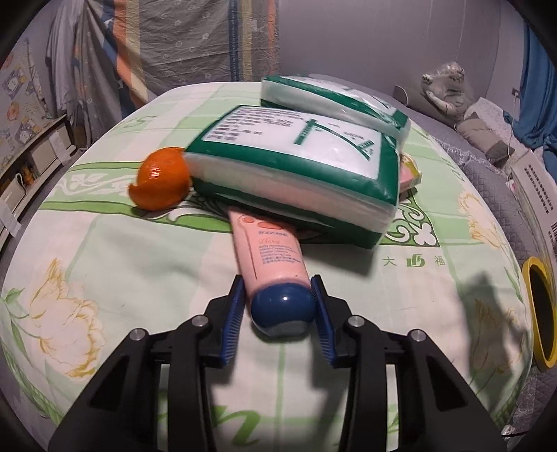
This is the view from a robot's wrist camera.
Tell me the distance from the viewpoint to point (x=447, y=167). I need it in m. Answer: 0.271
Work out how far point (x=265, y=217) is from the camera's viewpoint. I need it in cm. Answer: 15.2
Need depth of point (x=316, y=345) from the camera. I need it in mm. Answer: 103
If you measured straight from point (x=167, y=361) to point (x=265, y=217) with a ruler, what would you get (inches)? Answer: 4.4
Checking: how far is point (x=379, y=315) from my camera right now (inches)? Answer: 4.6
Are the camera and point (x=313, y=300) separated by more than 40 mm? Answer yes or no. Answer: yes
